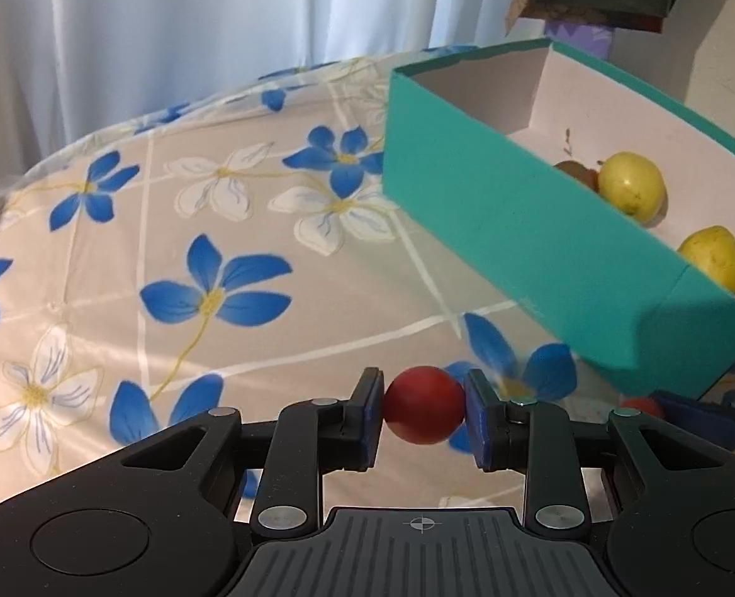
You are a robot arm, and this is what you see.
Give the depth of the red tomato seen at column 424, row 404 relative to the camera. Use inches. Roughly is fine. 6 in
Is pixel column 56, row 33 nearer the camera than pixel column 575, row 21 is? yes
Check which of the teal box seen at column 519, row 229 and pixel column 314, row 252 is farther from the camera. pixel column 314, row 252
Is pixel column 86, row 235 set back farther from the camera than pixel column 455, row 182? yes
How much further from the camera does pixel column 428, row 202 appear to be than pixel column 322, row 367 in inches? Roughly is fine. 2 in
